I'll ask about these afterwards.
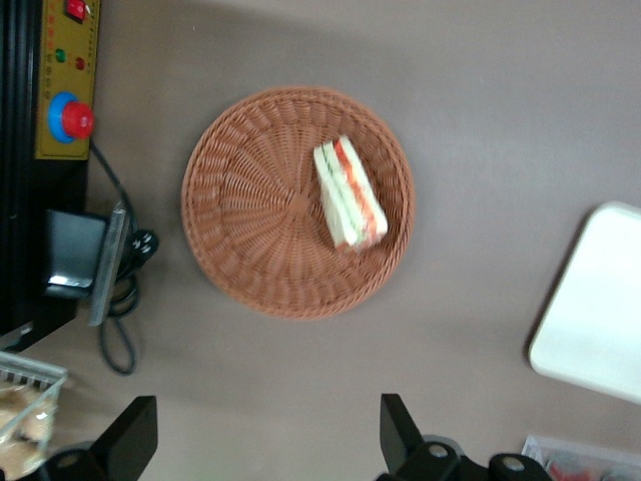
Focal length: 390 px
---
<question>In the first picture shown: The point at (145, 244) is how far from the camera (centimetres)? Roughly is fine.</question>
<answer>About 51cm.</answer>
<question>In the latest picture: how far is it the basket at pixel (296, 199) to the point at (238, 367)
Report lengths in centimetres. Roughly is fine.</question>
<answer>About 27cm.</answer>
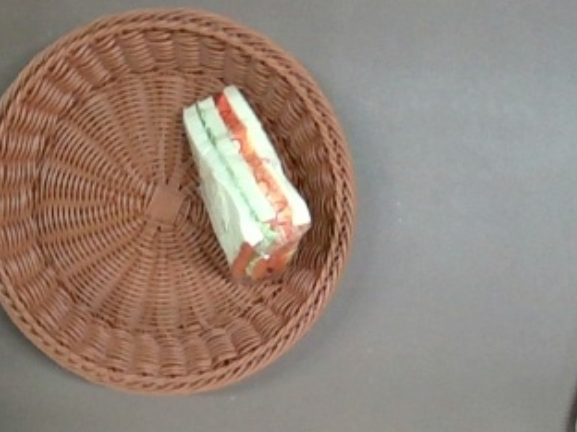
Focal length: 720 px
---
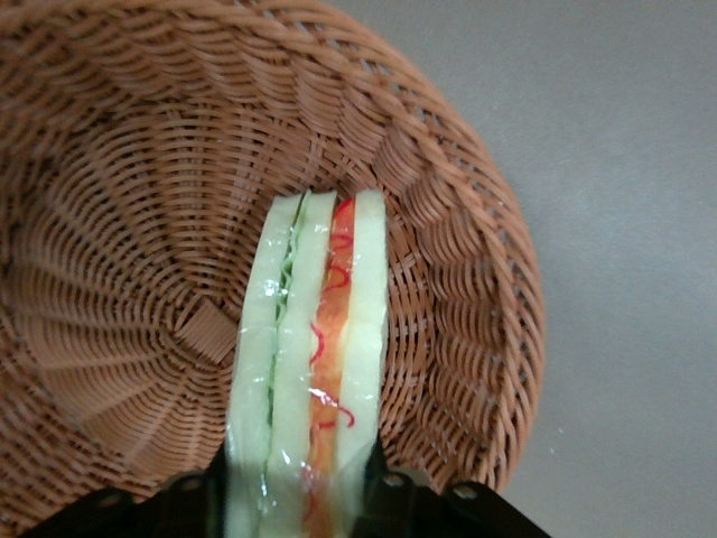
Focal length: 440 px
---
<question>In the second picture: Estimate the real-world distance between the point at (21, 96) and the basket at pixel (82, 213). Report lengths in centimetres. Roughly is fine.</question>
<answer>About 10cm.</answer>
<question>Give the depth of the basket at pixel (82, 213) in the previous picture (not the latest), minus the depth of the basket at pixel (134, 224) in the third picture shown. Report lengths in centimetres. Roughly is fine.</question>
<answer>37cm.</answer>
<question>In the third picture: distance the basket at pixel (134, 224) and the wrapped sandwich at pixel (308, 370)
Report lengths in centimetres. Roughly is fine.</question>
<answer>About 12cm.</answer>
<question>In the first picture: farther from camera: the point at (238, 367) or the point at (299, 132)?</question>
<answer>The point at (238, 367).</answer>
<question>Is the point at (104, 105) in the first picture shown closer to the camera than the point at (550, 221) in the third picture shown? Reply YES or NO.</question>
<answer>NO.</answer>
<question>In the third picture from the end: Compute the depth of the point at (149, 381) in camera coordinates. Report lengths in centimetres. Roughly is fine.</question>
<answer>About 58cm.</answer>
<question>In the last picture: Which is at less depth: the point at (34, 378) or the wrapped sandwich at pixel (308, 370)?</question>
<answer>The wrapped sandwich at pixel (308, 370).</answer>
